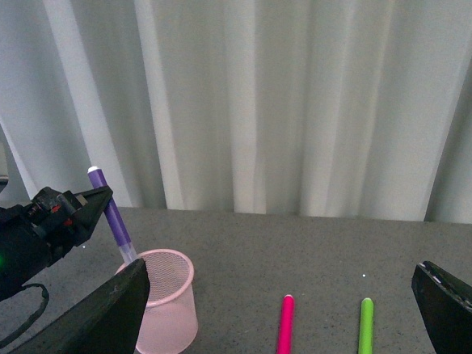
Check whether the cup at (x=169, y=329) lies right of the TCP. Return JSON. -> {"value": false}
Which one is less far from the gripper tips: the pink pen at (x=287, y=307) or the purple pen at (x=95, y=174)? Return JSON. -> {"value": "purple pen"}
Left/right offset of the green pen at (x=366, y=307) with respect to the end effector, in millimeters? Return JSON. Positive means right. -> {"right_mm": 147}
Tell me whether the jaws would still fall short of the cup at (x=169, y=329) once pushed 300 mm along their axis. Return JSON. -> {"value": false}
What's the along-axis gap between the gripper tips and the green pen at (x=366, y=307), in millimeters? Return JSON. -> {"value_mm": 220}
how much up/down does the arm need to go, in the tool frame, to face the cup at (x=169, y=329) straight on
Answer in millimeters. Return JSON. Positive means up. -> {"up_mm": -228}
